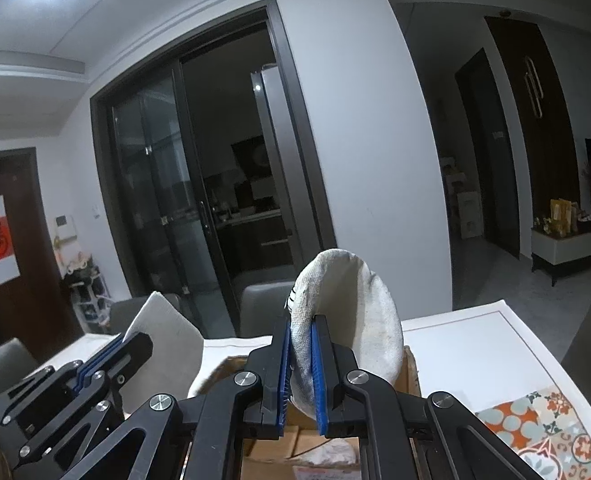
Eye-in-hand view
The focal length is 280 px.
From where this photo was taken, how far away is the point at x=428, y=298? About 4.4ft.
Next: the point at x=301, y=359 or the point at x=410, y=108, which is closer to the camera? The point at x=301, y=359.
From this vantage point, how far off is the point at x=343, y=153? About 4.2ft.
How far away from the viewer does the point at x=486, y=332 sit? About 1.4ft.
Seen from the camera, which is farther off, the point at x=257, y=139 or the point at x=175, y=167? The point at x=257, y=139.
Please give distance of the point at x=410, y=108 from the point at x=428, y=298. About 3.2ft.
